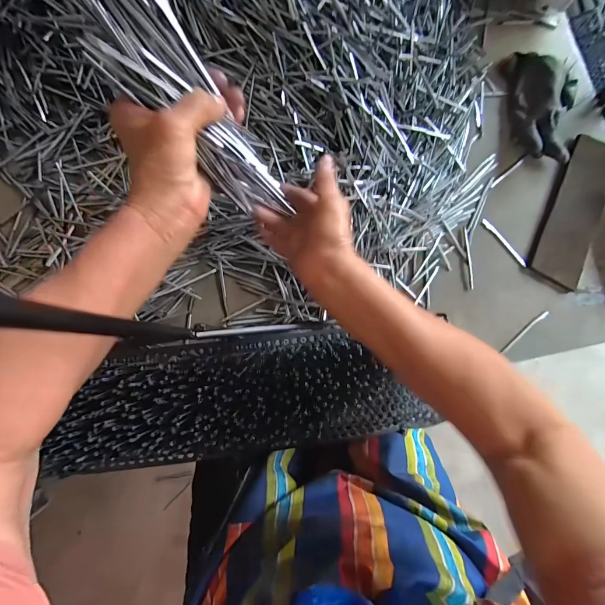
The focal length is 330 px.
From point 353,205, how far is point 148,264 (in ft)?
1.047

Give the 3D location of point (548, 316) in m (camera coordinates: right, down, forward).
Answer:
(0.390, 0.022, 0.518)

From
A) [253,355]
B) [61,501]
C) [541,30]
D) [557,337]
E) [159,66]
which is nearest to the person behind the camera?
[159,66]

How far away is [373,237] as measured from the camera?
1.669 feet

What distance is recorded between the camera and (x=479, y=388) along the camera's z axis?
26.3 centimetres

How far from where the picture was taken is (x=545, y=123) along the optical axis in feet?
1.703

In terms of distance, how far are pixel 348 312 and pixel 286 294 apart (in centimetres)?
20.0

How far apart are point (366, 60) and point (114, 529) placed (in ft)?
4.034

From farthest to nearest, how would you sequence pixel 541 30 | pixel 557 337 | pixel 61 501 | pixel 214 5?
pixel 61 501 > pixel 541 30 > pixel 557 337 > pixel 214 5

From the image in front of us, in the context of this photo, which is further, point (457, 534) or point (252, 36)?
point (252, 36)

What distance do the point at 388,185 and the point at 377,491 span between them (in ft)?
1.480

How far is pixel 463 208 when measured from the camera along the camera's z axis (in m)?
0.540

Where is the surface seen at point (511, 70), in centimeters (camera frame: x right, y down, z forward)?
(36.0, -39.9, 56.4)

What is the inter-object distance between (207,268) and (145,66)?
308 millimetres

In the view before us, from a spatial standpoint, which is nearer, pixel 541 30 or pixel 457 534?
pixel 457 534

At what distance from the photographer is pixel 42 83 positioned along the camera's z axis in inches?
19.74

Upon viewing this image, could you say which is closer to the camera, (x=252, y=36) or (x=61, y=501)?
(x=252, y=36)

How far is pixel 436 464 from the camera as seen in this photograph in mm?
507

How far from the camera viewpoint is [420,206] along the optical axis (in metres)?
0.524

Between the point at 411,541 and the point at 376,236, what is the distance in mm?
395

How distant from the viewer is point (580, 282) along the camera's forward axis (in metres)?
0.528

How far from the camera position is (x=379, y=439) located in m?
0.484

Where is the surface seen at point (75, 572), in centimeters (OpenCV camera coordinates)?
(-59.9, 71.3, 86.3)
